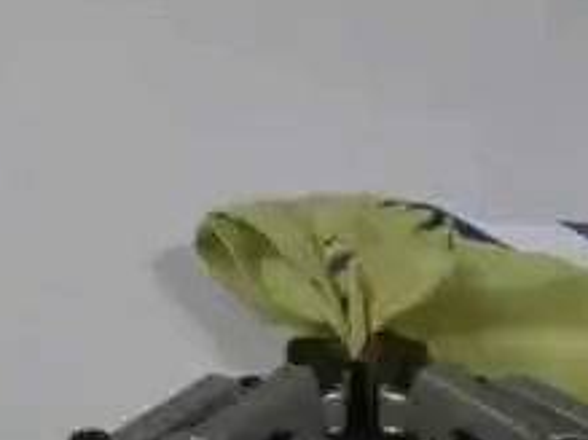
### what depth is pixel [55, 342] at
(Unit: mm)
230

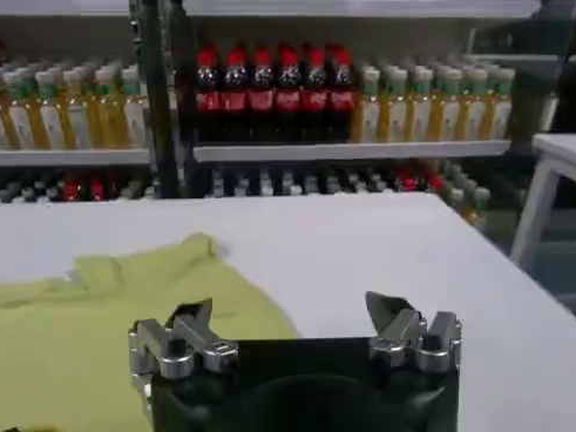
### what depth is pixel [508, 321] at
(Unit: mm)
358

